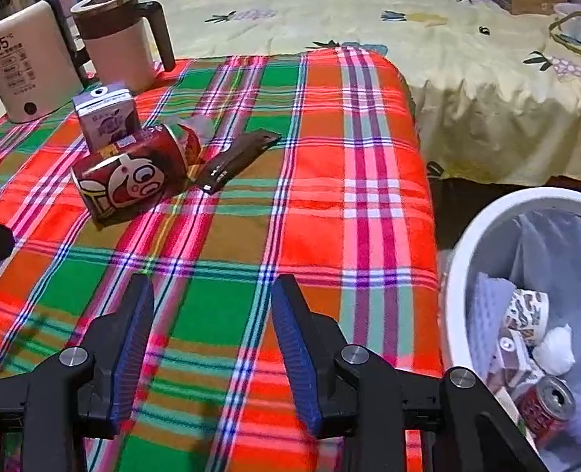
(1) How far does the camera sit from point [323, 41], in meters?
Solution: 0.691 m.
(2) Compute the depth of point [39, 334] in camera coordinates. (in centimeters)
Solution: 19.9 cm.
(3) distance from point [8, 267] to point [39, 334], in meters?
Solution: 0.082 m.
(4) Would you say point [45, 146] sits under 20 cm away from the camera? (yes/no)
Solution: No.
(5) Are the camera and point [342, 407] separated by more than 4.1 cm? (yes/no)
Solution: Yes.
